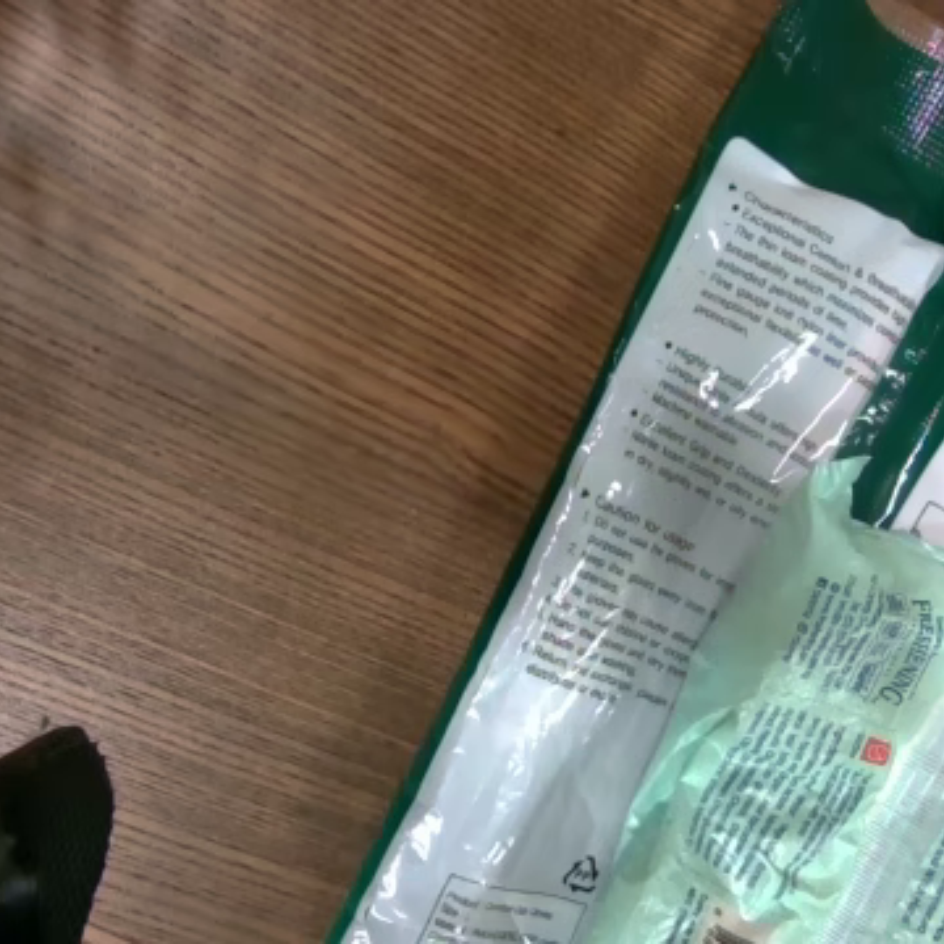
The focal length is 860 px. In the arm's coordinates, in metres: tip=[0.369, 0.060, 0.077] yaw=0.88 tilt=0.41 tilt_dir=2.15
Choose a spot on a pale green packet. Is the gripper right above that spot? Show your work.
Pale green packet: pixel (879, 654)
Spot straight below the gripper: (497, 605)
Error right in the picture: about 0.065 m
Error up in the picture: about -0.001 m
Picture right, in the arm's axes = (cos(yaw), sin(yaw)) = (cos(0.88), sin(0.88)) = (0.637, 0.771)
Picture up, in the arm's axes = (-sin(yaw), cos(yaw)) = (-0.771, 0.637)
Move = error right * picture right + error up * picture up = 0.065 * (0.637, 0.771) + (-0.001) * (-0.771, 0.637) = (0.042, 0.049) m
Target = tip + move = (0.369, 0.060) + (0.042, 0.049) = (0.411, 0.109) m
Distance to move = sqrt(0.042^2 + 0.049^2) = 0.065 m
Lined up (within 0.02 m)? 0.065 >= 0.02, so no
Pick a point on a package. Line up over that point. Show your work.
Package: pixel (832, 253)
Spot straight below the gripper: (497, 605)
Error right in the picture: about 0.068 m
Error up in the picture: about 0.075 m
Picture right, in the arm's axes = (cos(yaw), sin(yaw)) = (cos(0.88), sin(0.88)) = (0.637, 0.771)
Picture up, in the arm's axes = (-sin(yaw), cos(yaw)) = (-0.771, 0.637)
Move = error right * picture right + error up * picture up = 0.068 * (0.637, 0.771) + 0.075 * (-0.771, 0.637) = (-0.015, 0.100) m
Target = tip + move = (0.369, 0.060) + (-0.015, 0.100) = (0.354, 0.160) m
Distance to move = sqrt((-0.015)^2 + 0.100^2) = 0.101 m
Already lined up (within 0.02 m)? 0.101 >= 0.02, so no
